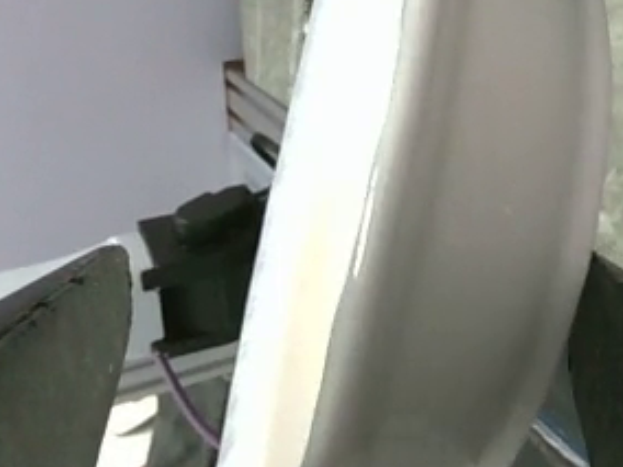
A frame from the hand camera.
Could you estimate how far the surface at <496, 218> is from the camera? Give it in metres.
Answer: Approx. 0.102 metres.
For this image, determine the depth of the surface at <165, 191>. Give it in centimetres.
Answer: Approx. 85.9 centimetres.
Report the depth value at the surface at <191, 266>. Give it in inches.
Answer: Approx. 20.3 inches.
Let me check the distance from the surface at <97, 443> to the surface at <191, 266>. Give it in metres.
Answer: Approx. 0.383 metres.
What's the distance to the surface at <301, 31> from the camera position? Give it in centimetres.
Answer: Approx. 63.2 centimetres.
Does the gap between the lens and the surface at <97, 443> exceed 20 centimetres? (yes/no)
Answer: No.
